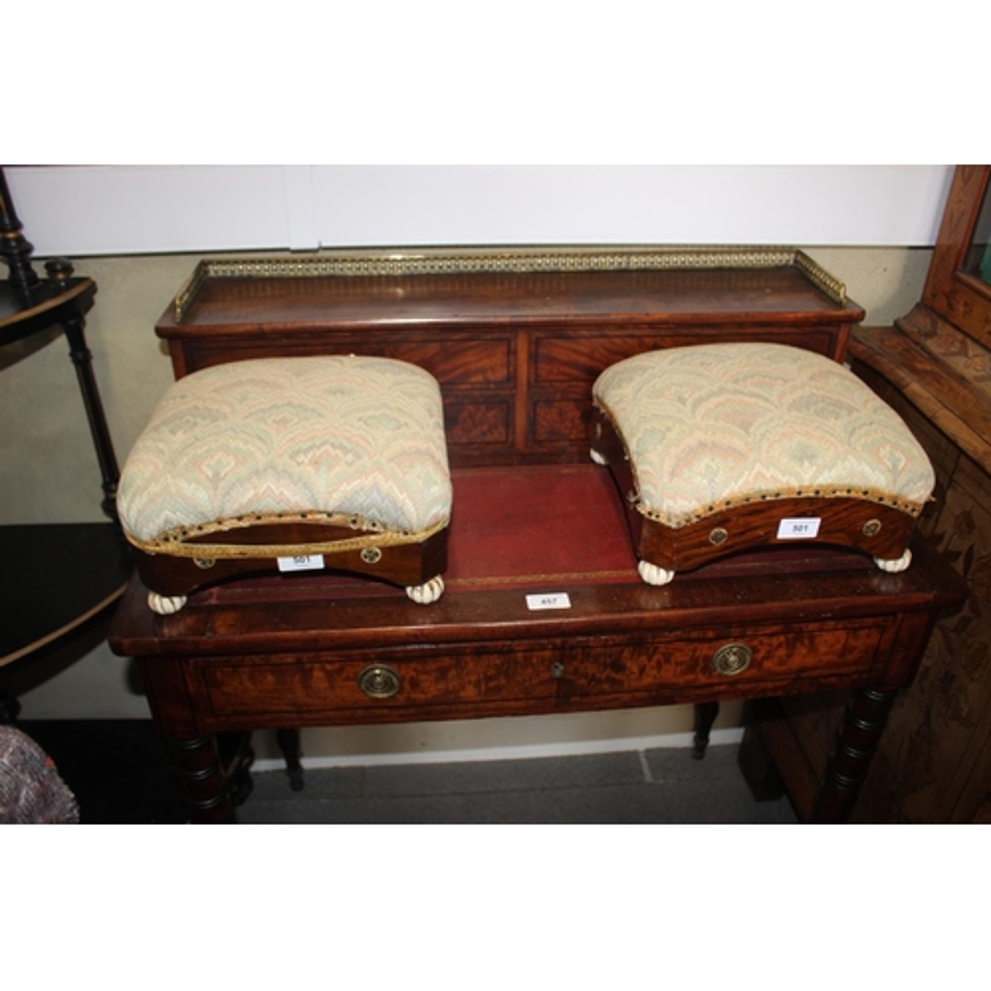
Judging true size rather than image size, which is larger, the desk drawer at (530, 674) or the stool cushion at (756, 431)? The desk drawer
Let me know whether the table leg at (853, 754) exceeds 0.07 meters in width. (Y/N) N
how long the mahogany desk at (532, 649) is? 0.93 meters
